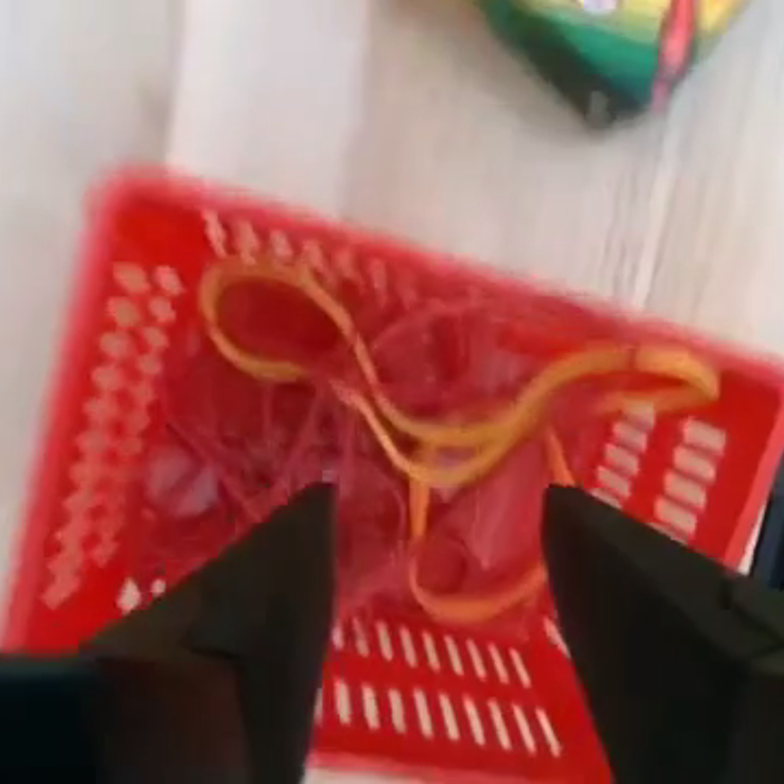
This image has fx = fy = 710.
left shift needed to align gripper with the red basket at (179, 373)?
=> yes
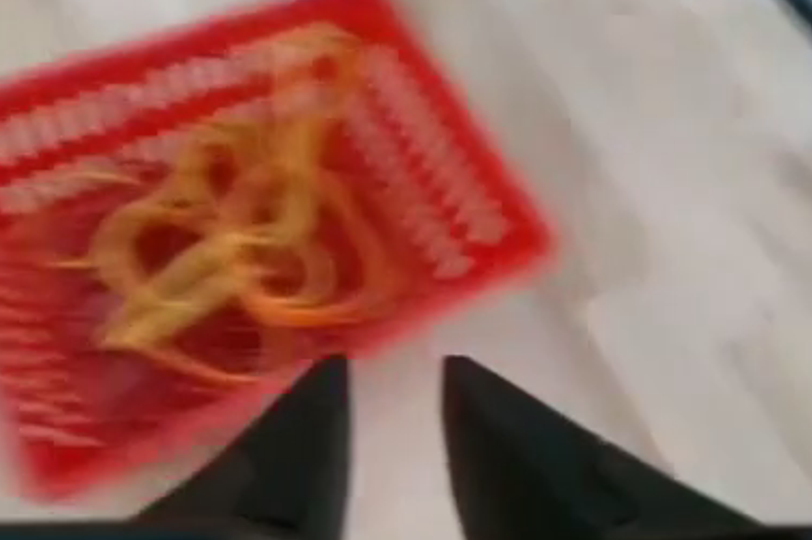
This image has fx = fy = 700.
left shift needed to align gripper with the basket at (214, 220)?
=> yes
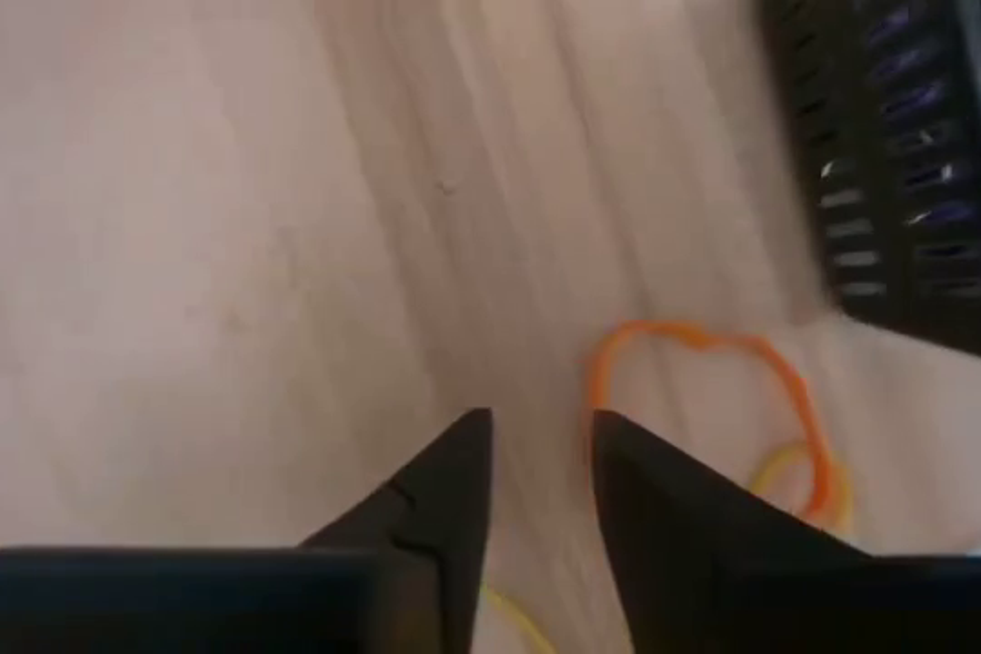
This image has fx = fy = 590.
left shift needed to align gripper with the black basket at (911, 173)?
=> no
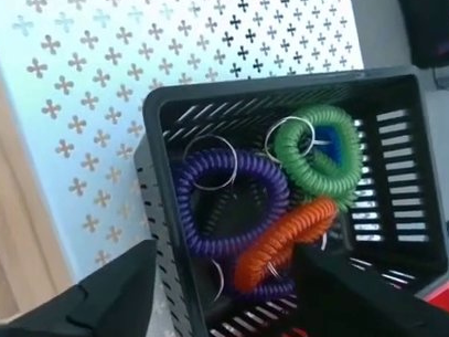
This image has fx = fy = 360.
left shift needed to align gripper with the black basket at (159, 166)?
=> yes
